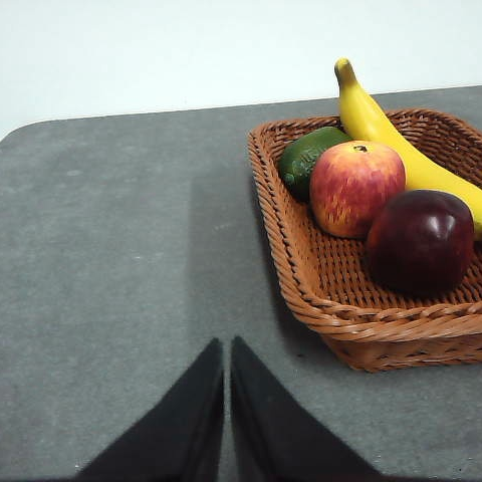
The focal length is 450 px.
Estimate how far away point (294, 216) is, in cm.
36.2
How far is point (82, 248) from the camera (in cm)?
38.7
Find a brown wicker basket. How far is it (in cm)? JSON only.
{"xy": [377, 328], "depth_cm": 20.7}
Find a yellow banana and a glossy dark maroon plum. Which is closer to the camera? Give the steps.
Yellow banana: at (366, 123), depth ≈ 39.3 cm
Glossy dark maroon plum: at (419, 246), depth ≈ 26.5 cm
Compare the depths: 26.5 < 39.3
Closer: glossy dark maroon plum
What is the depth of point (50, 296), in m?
0.333
